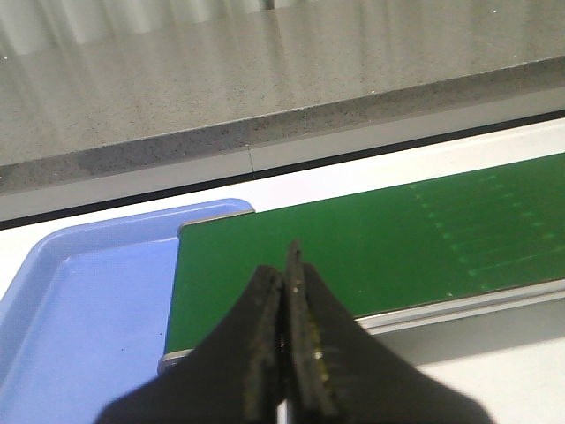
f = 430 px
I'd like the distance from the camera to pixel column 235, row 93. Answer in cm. Pixel column 235, row 93 sits 65.2 cm from the camera.
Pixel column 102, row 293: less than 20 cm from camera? no
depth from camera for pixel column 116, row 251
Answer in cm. In this image, the depth of pixel column 116, row 251 is roughly 52.9 cm.
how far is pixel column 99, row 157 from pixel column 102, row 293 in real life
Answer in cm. The direct distance between pixel column 102, row 293 and pixel column 99, row 157 works out to 19.0 cm.
